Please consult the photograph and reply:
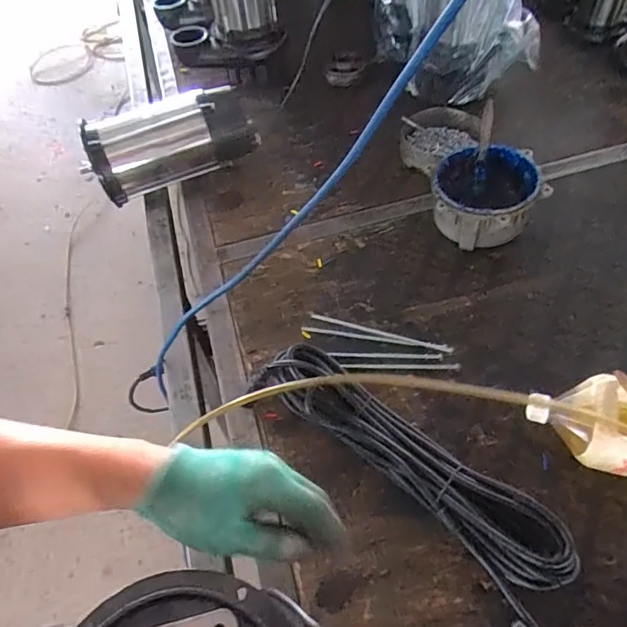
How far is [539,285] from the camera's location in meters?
0.69

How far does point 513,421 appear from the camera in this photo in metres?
0.58

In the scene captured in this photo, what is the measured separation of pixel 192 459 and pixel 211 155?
2.037 feet

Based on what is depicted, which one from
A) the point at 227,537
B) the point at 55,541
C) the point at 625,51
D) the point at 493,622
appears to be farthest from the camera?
the point at 55,541

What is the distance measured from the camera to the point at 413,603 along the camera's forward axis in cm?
48.5

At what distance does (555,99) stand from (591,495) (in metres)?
0.74

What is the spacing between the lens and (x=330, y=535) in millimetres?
364

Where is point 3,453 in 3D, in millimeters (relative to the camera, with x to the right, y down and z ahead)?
(-210, 95, 337)

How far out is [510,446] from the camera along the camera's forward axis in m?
0.57

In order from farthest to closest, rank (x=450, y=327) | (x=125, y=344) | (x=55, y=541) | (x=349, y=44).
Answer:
1. (x=125, y=344)
2. (x=55, y=541)
3. (x=349, y=44)
4. (x=450, y=327)

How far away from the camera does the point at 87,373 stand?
5.781ft

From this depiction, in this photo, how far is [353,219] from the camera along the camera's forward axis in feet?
2.59

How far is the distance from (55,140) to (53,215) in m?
0.57

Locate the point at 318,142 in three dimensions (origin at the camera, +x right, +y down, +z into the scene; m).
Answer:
(0.009, -0.321, 0.928)

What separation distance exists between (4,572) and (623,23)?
1964 mm

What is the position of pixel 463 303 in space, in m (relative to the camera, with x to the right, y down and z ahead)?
(0.207, -0.014, 0.686)

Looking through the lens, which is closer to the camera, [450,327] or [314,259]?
[450,327]

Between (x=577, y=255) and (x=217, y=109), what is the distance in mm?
604

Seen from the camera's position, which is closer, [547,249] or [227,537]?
[227,537]

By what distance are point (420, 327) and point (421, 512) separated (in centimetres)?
23.7

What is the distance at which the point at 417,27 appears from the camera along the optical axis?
906 millimetres

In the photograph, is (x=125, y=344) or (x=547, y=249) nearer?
(x=547, y=249)

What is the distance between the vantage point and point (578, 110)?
91.7 cm
